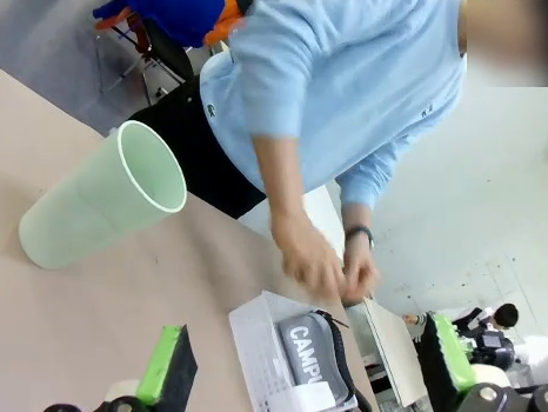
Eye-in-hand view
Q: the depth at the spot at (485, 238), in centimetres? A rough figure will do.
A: About 343 cm from the camera.
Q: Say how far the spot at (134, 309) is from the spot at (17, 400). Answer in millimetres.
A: They're about 205 mm apart.
